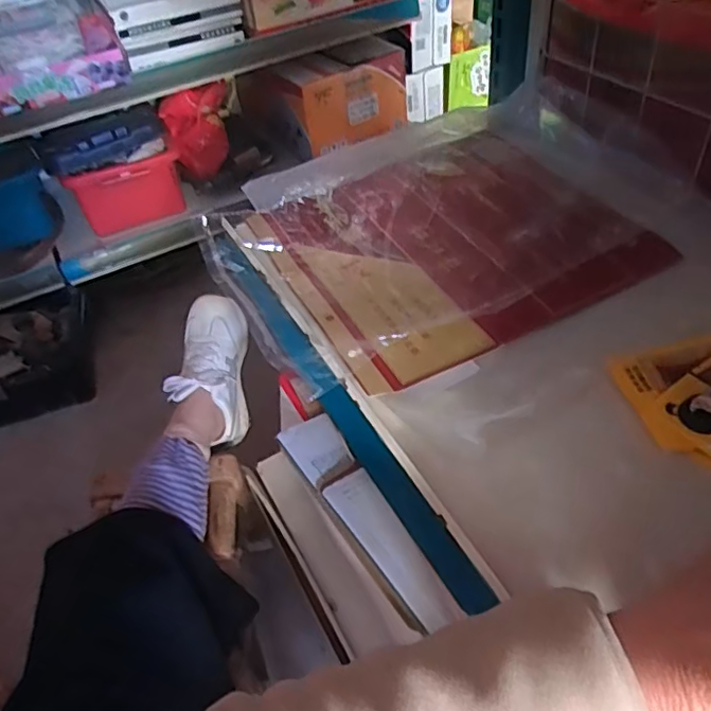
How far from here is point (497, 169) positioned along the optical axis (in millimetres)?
598

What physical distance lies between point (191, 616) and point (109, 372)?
78.6cm

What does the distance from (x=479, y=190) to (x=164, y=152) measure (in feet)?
3.063

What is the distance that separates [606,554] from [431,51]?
1.605 meters

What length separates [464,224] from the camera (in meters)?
0.541

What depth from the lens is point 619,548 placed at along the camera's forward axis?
334 millimetres

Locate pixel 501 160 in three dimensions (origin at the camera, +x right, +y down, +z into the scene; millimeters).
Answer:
(149, -199, 608)

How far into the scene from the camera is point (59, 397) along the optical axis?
1.203 metres

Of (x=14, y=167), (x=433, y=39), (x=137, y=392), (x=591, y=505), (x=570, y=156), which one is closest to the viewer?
(x=591, y=505)

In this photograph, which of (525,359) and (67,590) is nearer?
(525,359)

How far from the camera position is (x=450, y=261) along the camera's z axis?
0.515 metres

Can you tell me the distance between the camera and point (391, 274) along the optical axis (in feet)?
1.688

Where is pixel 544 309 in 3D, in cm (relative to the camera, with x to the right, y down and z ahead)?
(14.7, -3.5, 46.3)

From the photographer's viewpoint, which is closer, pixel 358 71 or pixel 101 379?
pixel 101 379

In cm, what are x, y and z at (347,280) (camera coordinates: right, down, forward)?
(-0.7, -6.6, 52.0)

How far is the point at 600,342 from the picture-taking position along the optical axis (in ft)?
1.403

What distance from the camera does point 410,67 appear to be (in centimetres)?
162.8

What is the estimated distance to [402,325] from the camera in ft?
1.531

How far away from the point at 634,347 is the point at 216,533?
0.549m

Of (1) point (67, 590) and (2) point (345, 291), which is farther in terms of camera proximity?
(1) point (67, 590)

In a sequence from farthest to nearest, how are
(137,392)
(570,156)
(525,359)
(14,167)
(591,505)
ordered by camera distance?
(137,392) > (14,167) > (570,156) > (525,359) > (591,505)

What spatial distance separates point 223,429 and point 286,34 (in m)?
0.919

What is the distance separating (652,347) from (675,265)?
10.9 centimetres
